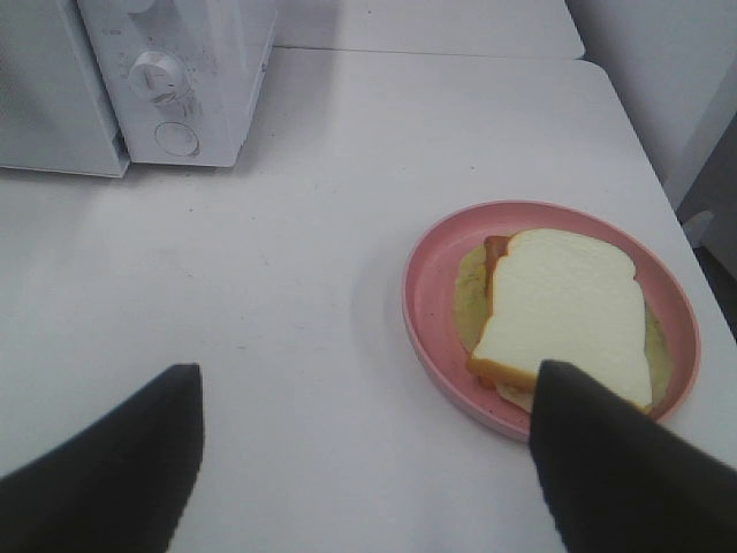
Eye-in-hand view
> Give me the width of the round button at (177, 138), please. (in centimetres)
4 cm
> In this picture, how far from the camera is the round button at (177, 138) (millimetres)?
498 mm
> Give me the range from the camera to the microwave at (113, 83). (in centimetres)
46 cm
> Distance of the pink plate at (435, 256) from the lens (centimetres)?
46 cm
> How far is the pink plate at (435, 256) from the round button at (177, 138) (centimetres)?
24 cm
